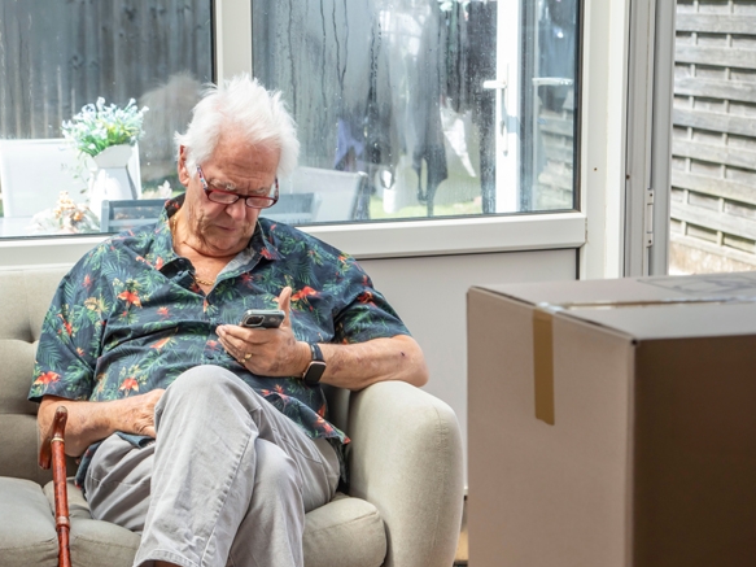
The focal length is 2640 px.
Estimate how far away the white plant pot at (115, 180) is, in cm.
516.2
